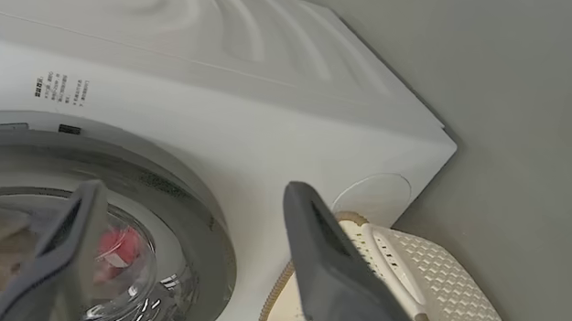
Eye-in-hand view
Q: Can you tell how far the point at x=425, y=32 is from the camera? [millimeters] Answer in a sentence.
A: The point at x=425, y=32 sits 677 mm from the camera.
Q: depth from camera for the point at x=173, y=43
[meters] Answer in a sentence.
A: The point at x=173, y=43 has a depth from the camera of 0.455 m.
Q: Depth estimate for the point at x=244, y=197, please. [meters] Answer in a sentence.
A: Measured from the camera, the point at x=244, y=197 is 0.526 m away.
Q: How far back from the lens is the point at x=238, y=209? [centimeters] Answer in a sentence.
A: The point at x=238, y=209 appears at a camera distance of 53.7 cm.
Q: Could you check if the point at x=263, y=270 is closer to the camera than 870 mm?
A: Yes
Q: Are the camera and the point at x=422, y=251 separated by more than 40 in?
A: No
